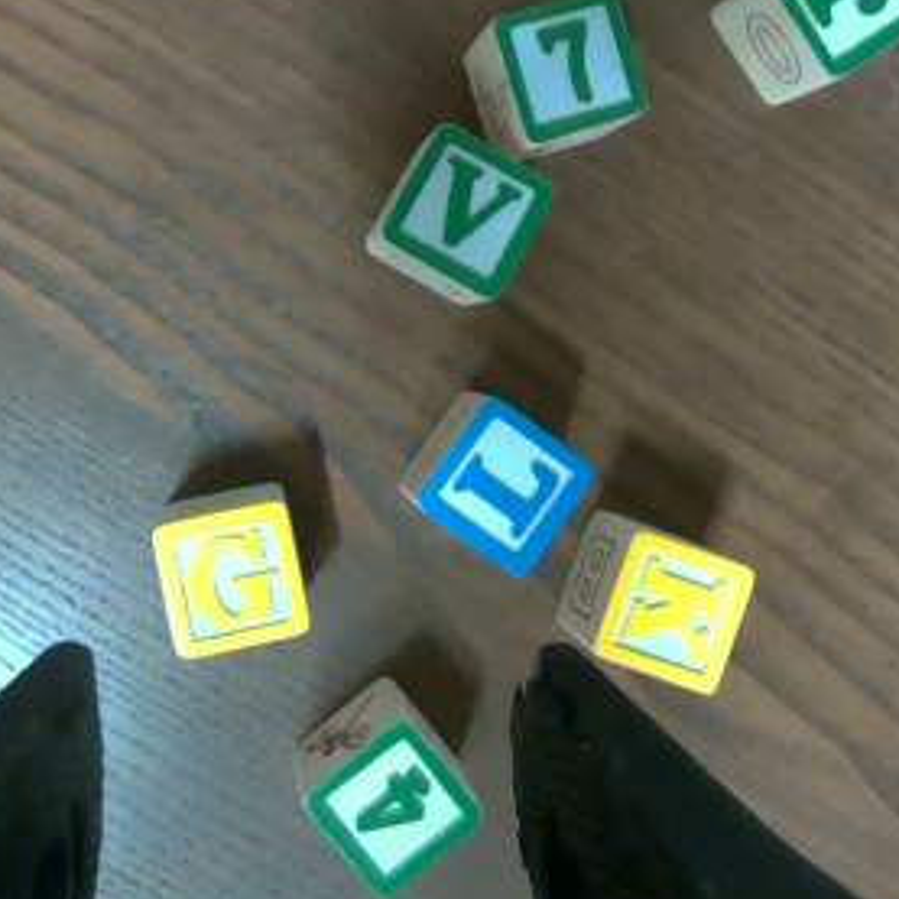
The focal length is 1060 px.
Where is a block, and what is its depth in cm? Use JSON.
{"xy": [829, 8], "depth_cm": 23.9}
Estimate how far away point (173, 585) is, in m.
0.229
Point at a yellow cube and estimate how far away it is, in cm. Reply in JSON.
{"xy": [222, 537], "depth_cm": 23.0}
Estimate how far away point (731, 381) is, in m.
0.268
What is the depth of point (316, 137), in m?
0.263
